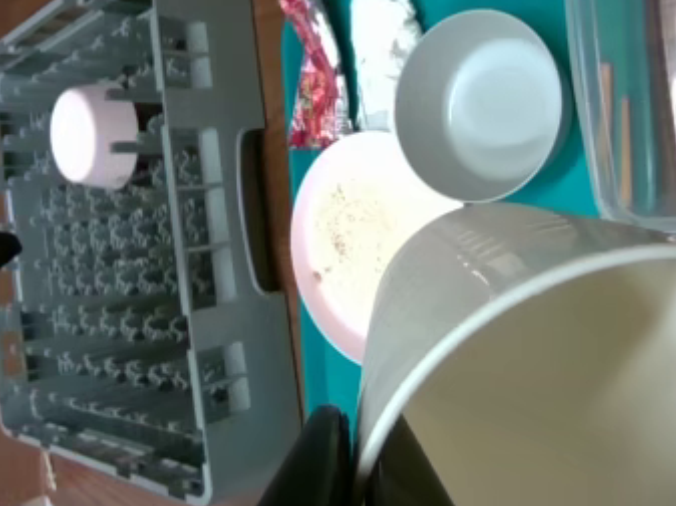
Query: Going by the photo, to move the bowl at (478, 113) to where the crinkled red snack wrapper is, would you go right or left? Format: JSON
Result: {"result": "left"}
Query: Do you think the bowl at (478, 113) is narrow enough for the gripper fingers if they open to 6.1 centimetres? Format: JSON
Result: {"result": false}
